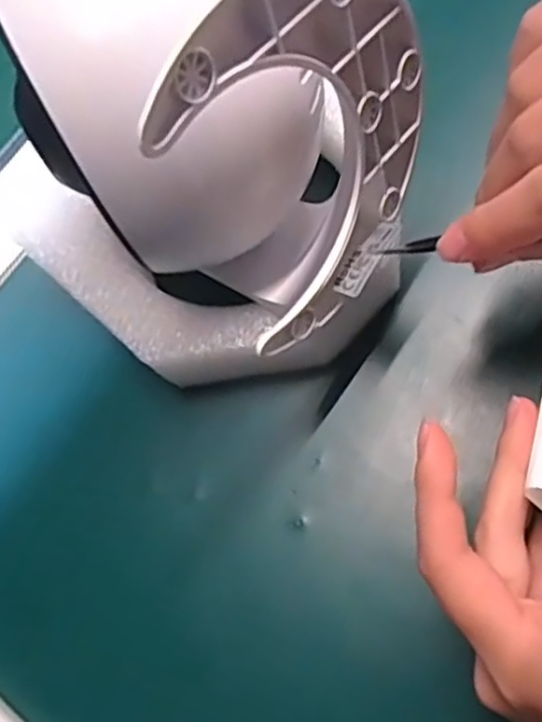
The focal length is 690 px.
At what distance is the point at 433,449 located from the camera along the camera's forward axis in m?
0.199

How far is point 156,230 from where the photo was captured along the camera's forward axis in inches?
9.24

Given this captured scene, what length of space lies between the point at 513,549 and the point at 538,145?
0.121m

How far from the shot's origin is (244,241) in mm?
261

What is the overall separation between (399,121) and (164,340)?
0.398ft

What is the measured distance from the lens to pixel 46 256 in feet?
1.010

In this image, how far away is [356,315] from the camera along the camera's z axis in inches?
11.50

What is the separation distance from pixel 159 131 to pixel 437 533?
127mm

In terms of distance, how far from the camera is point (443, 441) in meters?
0.199

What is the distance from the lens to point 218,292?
283mm

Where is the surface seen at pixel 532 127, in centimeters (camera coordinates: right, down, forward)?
(7.5, -6.6, 18.7)

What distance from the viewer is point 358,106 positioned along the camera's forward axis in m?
0.220

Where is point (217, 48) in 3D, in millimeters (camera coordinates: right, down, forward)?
(-10, -74, 175)

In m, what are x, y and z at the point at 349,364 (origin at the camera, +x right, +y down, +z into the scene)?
(0.037, 0.002, 0.300)

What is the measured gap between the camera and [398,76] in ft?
0.750
